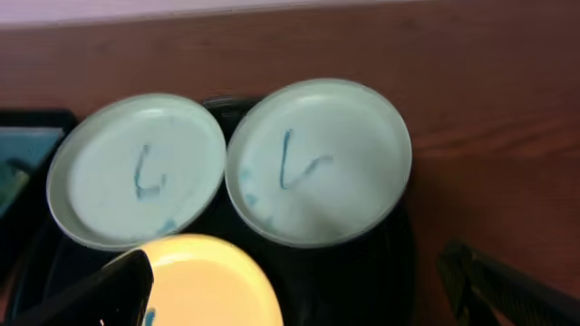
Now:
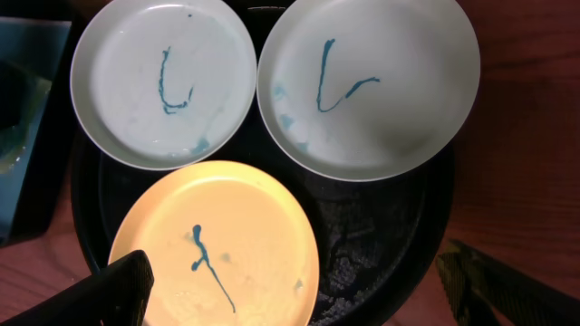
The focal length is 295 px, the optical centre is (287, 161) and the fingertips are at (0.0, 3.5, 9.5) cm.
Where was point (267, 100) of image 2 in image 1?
[235, 182]
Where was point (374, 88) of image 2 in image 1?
[329, 166]
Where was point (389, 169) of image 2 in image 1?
[347, 233]
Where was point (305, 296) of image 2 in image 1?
out of view
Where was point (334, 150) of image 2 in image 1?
[297, 221]
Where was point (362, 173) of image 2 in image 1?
[323, 239]
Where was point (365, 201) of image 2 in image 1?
[330, 271]
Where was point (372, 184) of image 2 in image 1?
[333, 250]
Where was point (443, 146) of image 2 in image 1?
[393, 206]
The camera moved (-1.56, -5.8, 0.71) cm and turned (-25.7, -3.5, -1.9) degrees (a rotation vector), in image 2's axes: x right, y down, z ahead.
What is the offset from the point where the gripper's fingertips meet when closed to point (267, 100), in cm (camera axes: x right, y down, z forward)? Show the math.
In image 1: (235, 182)
Lens distortion: small
With the camera's turn undone = (235, 182) rotated by (25.7, 3.5, 1.9) degrees = (252, 43)
Parallax in y = 43 - 100 = -57 px
Pixels from centre = 43 - 161 = -118 px
Depth = (focal length · move down - pixels from centre · move ahead) / parallax = (295 · (-5.8) - (-118) · 0.71) / (-57) = (-1711 - (-83.78)) / (-57) = -1627.22 / (-57) = 28.5 cm
Right of the camera = (x - centre x) · depth / focal length = (267 - 287) · 28.5 / 295 = -1.9 cm
Down from the camera = (y - centre y) · depth / focal length = (100 - 161) · 28.5 / 295 = -5.9 cm
Offset = (right, down, depth) - fingertips = (-1.9, -5.9, 28.5) - (0.0, 3.5, 9.5) = (-1.9, -9.4, 19.0) cm
Would closing now pinch that exact spot? no
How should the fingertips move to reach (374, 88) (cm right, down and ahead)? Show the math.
In image 1: (329, 166)
Lens distortion: small
With the camera's turn undone = (329, 166) rotated by (25.7, 3.5, 1.9) degrees = (355, 26)
Parallax in y = 26 - 88 = -62 px
Pixels from centre = 26 - 161 = -135 px
Depth = (focal length · move down - pixels from centre · move ahead) / parallax = (295 · (-5.8) - (-135) · 0.71) / (-62) = (-1711 - (-95.85)) / (-62) = -1615.15 / (-62) = 26.1 cm
Right of the camera = (x - centre x) · depth / focal length = (374 - 287) · 26.1 / 295 = 7.7 cm
Down from the camera = (y - centre y) · depth / focal length = (88 - 161) · 26.1 / 295 = -6.5 cm
Offset = (right, down, depth) - fingertips = (7.7, -6.5, 26.1) - (0.0, 3.5, 9.5) = (7.7, -10.0, 16.6) cm
Would closing now pinch that exact spot? no
